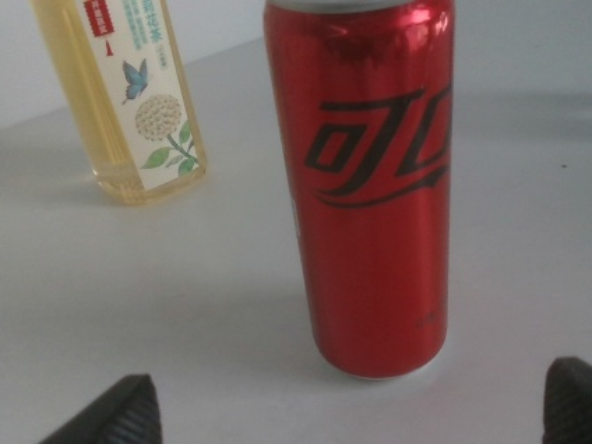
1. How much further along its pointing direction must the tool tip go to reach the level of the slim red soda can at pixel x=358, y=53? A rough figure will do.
Close to 7 centimeters.
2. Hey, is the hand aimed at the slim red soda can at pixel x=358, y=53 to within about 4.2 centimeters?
No
